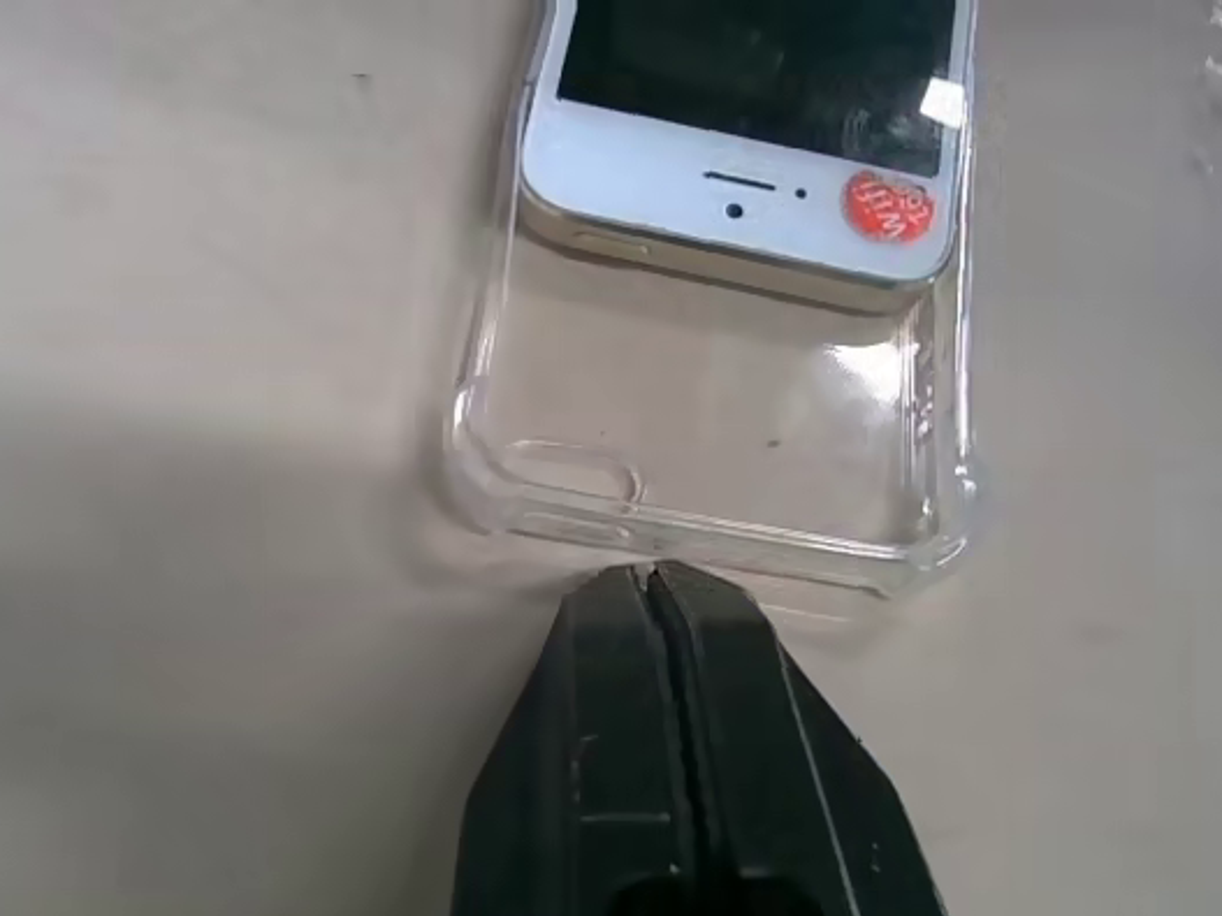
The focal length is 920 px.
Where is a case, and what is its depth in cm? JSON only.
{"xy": [641, 411], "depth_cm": 10.8}
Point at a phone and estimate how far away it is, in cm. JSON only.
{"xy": [770, 144], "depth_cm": 11.2}
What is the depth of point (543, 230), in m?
0.110
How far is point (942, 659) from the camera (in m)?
0.103
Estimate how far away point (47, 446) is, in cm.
9.9
